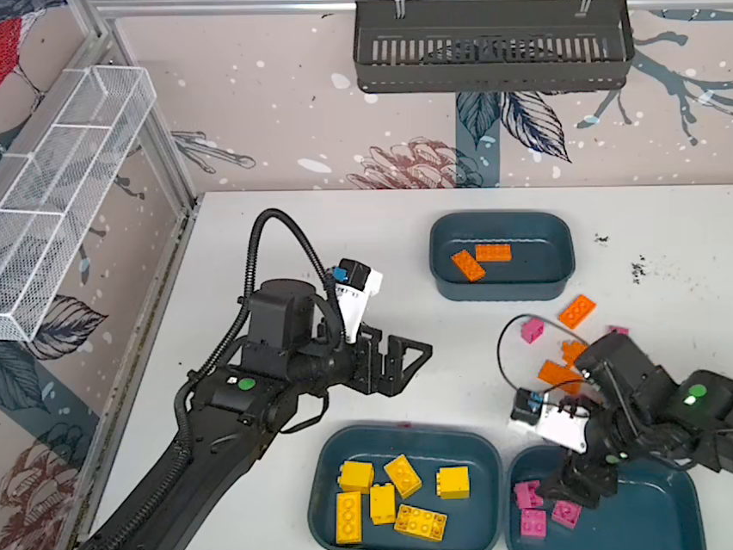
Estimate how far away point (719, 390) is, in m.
0.590
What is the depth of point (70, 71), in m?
0.916
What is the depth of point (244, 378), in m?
0.598
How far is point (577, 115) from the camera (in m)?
1.168
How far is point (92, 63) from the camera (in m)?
0.946
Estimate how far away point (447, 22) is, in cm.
98.2
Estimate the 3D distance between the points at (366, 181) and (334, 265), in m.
0.582
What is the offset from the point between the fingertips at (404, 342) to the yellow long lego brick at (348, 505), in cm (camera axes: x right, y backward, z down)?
-8.0, -4.6, 22.9
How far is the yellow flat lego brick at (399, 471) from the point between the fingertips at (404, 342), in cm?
20.5
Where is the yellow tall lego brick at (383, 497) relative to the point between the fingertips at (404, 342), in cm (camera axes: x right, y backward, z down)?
-3.2, -3.7, 21.4
